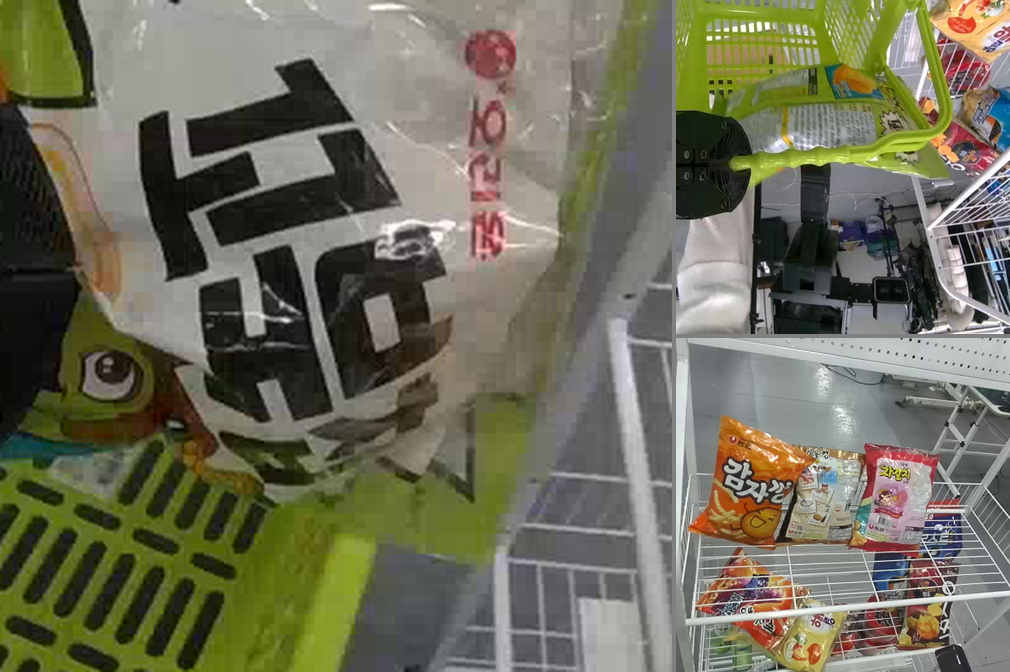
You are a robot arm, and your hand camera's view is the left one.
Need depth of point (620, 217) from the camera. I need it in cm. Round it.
Around 154 cm
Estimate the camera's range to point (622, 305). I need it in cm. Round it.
Around 51 cm
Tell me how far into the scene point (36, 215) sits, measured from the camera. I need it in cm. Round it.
Around 16 cm
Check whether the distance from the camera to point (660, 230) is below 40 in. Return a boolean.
True
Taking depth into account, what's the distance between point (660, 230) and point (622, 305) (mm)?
Around 56 mm
